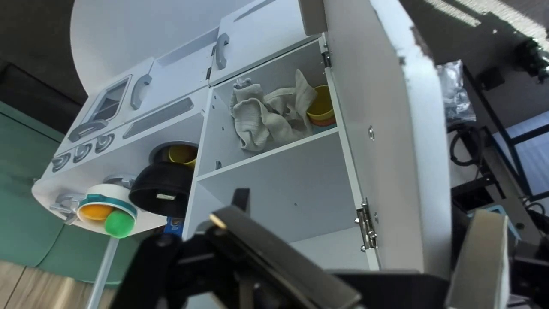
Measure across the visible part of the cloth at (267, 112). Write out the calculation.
Actual span ≈ 17.0 cm
Edges: (234, 121), (312, 102)
Span in pixels = sqrt((312 - 234)^2 + (121 - 102)^2) = 80 px
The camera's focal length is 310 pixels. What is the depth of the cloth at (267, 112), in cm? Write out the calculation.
Distance from the camera = focal length * actual span / span in pixels = 310 * 17.0 / 80 = 65.9 cm
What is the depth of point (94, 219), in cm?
73.1
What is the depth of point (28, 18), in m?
1.738
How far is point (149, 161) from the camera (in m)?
0.727
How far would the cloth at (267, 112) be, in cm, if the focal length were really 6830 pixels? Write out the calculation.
Distance from the camera = focal length * actual span / span in pixels = 6830 * 17.0 / 80 = 1451.4 cm
